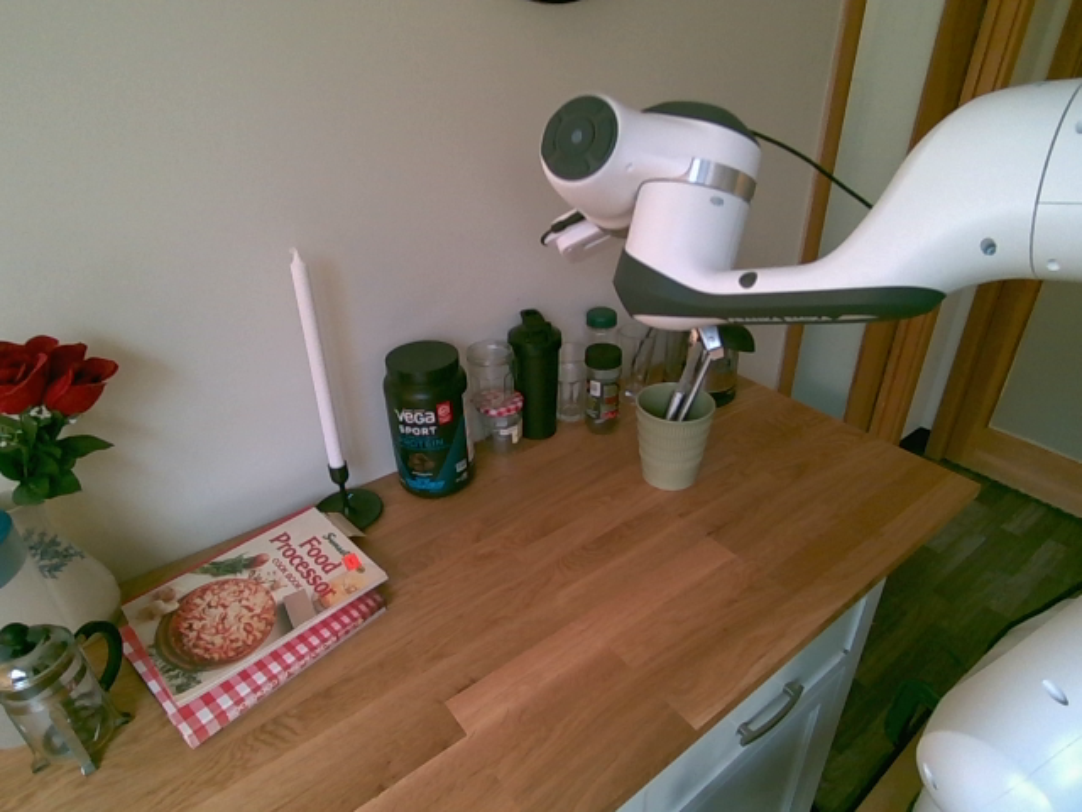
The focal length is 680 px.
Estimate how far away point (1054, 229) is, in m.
0.361
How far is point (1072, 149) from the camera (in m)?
0.348
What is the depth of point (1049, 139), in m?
0.356
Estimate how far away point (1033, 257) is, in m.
0.379
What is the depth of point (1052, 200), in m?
0.356
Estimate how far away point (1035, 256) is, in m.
0.377
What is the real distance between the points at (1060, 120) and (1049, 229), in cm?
5.5
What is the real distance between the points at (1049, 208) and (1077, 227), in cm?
1.7
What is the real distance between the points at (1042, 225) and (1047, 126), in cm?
5.2
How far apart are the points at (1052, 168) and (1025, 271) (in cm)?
6.2
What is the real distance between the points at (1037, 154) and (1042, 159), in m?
0.004
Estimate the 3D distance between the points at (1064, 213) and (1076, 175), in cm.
1.9
